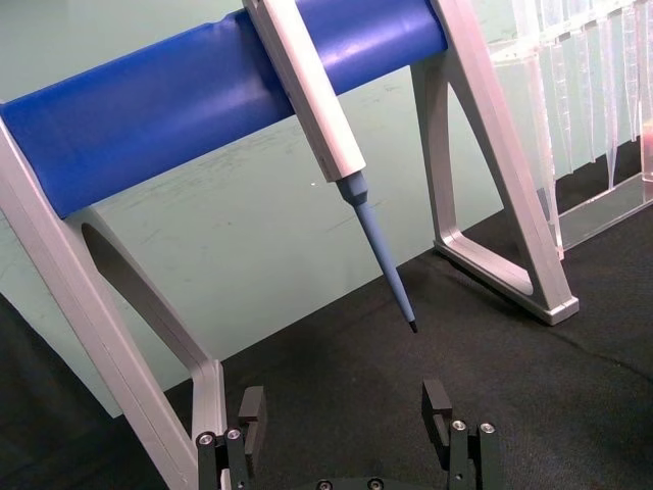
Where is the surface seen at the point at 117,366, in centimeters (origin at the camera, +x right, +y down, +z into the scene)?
(-12.5, 7.6, 23.7)

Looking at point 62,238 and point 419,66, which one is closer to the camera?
point 62,238

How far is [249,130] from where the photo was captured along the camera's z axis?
0.247 m

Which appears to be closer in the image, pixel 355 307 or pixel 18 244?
pixel 355 307

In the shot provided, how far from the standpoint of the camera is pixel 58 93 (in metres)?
0.226

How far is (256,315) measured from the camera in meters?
0.750

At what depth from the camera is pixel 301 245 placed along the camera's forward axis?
2.417 ft

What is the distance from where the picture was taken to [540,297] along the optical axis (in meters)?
0.304

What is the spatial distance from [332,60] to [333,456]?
0.256m

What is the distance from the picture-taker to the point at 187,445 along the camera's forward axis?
25.1cm

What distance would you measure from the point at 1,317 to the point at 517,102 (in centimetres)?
92.0

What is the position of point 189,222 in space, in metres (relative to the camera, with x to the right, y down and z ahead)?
(-0.226, -0.027, 0.653)

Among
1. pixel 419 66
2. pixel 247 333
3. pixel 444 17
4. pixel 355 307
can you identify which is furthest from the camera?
pixel 247 333

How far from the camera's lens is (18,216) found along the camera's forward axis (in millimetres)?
220

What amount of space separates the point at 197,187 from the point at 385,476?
51.7 centimetres

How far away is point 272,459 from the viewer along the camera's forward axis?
28.6cm

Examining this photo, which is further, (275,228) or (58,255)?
(275,228)

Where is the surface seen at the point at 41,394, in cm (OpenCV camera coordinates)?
(-40.8, 22.2, 56.7)

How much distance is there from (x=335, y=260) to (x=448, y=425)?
0.619 meters

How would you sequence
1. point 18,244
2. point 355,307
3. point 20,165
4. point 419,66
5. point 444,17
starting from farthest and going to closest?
point 18,244 → point 355,307 → point 419,66 → point 444,17 → point 20,165

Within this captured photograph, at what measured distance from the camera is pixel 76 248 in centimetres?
23.1

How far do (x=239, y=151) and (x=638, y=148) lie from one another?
0.529 meters

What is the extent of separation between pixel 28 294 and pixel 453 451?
67.8 cm
